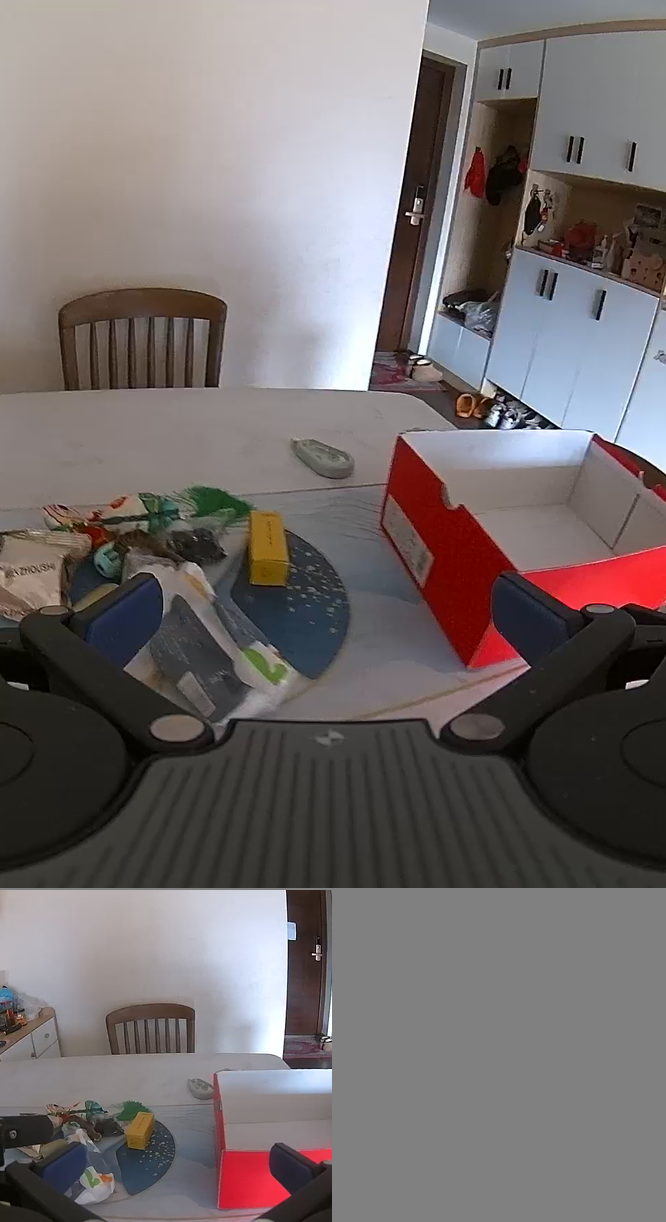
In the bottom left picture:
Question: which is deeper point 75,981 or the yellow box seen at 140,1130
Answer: Point 75,981

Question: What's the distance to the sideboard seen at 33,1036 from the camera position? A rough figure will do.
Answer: 1.3 meters

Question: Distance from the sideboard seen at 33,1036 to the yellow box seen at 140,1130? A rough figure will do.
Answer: 1.0 meters

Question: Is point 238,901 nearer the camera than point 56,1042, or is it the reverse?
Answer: Point 238,901

